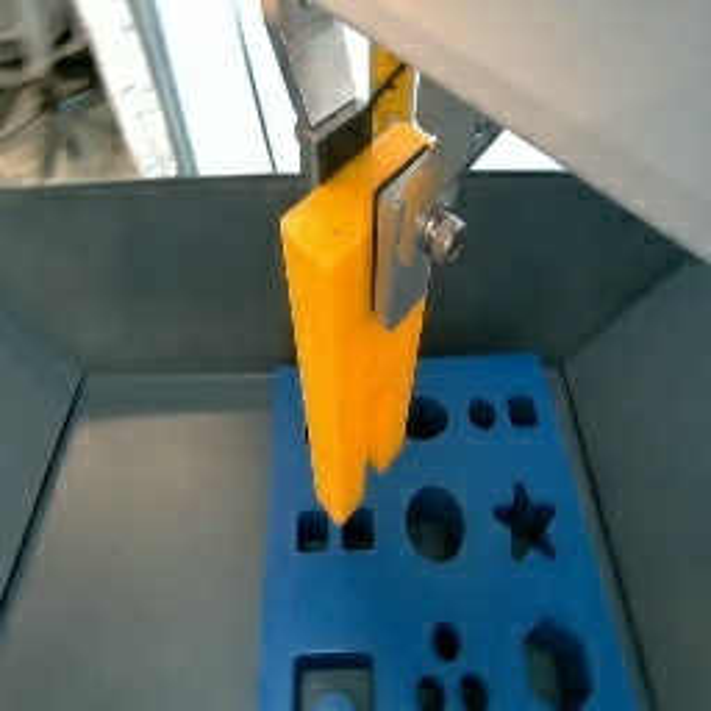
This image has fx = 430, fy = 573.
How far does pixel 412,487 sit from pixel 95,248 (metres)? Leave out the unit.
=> 0.301
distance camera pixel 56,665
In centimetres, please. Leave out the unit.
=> 32.0
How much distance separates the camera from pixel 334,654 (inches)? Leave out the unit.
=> 10.9
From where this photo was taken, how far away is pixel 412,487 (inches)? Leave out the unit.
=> 12.8
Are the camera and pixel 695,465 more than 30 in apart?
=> no
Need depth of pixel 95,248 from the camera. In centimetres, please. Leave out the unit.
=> 36.4
